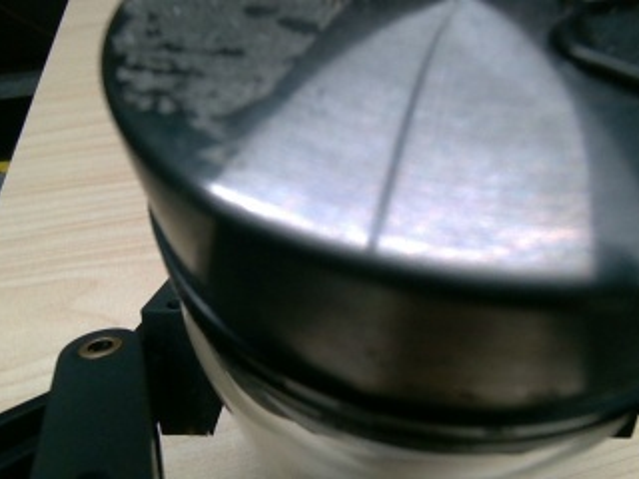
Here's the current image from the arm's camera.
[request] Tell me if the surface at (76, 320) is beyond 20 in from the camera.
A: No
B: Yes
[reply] A
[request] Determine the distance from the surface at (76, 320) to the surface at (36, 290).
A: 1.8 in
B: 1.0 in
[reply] B
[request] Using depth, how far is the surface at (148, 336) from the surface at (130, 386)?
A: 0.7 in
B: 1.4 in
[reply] A
